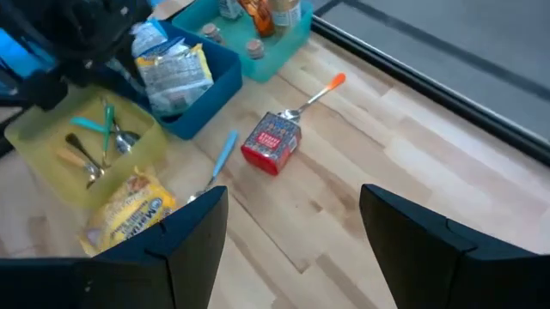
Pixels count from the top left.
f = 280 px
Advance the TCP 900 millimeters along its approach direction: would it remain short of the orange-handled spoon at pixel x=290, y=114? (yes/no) No
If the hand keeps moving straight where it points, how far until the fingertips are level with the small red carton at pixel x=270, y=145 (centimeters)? 31.4 centimeters
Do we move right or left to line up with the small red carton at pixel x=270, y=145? Left
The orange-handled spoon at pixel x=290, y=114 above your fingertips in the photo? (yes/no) Yes
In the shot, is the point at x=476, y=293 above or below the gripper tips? Below
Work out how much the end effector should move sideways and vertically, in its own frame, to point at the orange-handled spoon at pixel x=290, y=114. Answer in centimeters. 1.9 centimeters to the right, 5.6 centimeters down
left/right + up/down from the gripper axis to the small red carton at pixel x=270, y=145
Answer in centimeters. 1.6 centimeters to the left, 8.7 centimeters down
